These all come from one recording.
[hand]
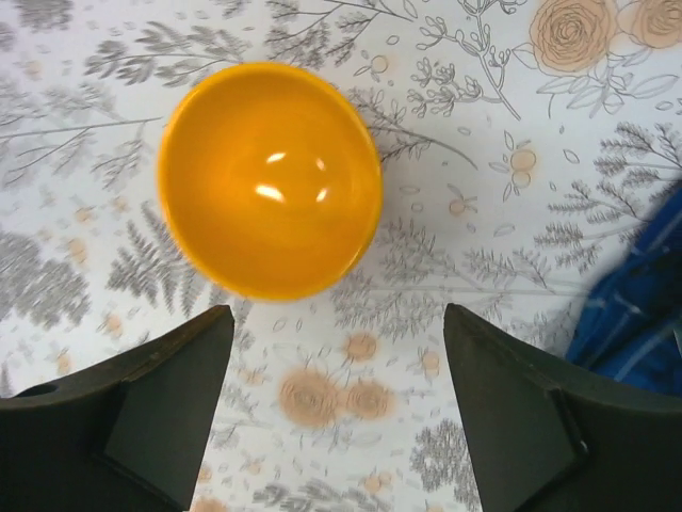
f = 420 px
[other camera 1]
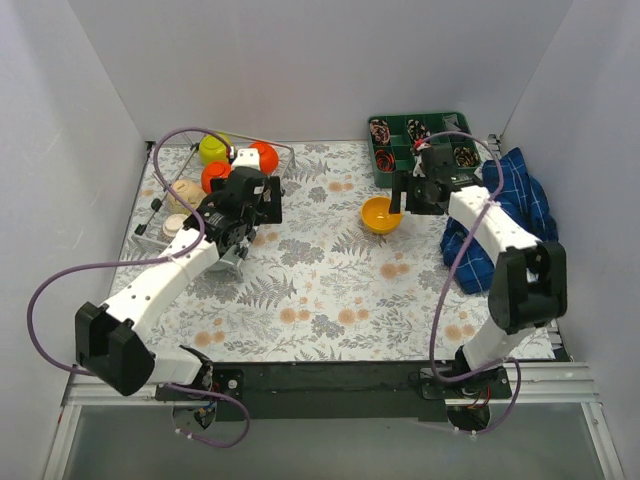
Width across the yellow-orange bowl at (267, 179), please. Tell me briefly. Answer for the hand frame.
That'd be about 10.9 centimetres.
